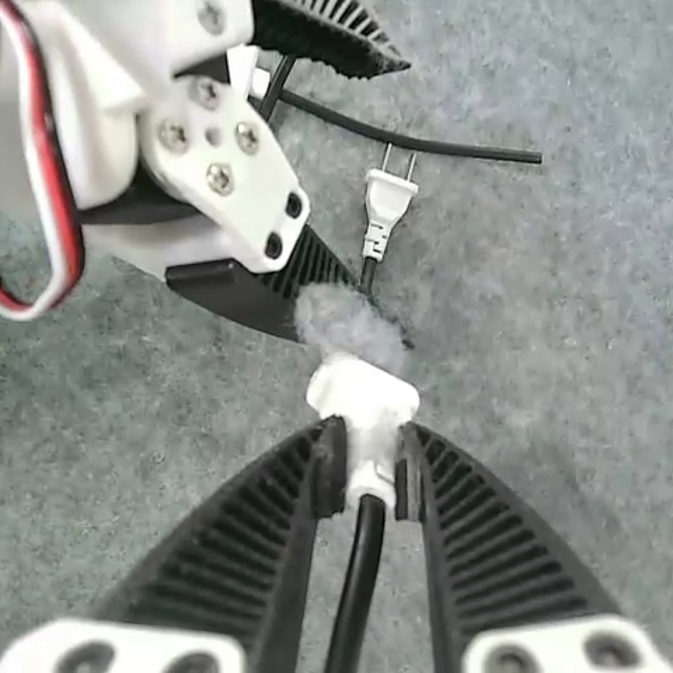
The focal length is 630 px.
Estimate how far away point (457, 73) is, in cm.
31.2
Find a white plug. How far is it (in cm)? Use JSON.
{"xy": [387, 199], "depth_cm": 28.8}
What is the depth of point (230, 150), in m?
0.13
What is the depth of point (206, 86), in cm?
12.4
